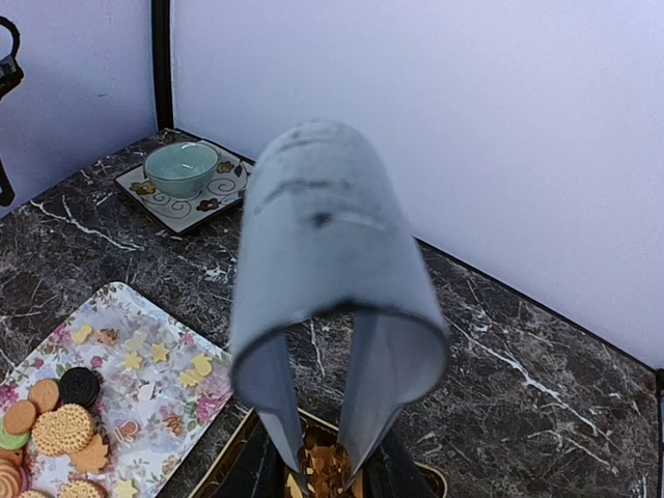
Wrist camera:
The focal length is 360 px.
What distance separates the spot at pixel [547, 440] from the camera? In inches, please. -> 12.8in.
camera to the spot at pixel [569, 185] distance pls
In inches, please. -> 15.8in.
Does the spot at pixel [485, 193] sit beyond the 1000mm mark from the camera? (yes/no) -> No.
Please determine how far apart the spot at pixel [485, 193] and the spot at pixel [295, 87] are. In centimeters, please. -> 34.8cm.
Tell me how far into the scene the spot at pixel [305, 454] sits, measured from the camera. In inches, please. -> 2.8in.
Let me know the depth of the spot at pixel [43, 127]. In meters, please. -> 0.493m.
